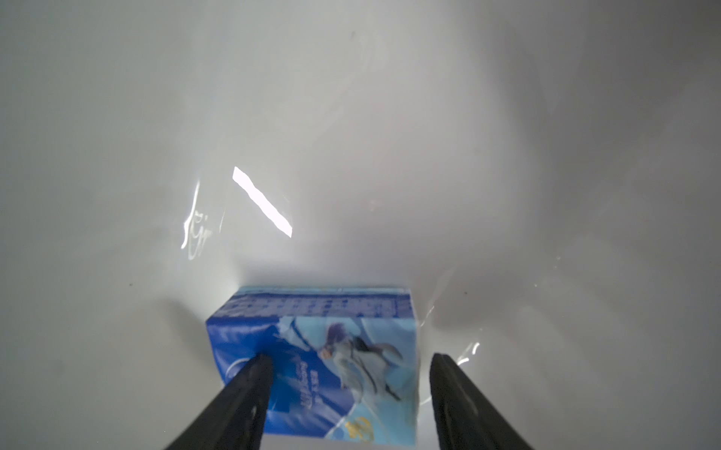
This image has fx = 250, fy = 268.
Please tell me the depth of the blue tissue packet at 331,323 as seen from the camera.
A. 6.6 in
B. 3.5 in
B. 3.5 in
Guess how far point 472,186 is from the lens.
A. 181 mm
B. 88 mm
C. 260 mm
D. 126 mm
B. 88 mm
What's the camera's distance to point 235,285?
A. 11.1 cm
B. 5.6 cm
A. 11.1 cm
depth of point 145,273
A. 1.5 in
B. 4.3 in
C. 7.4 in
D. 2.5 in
B. 4.3 in
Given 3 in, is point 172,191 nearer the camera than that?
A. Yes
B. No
B. No
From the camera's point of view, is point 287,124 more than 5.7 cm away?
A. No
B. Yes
B. Yes
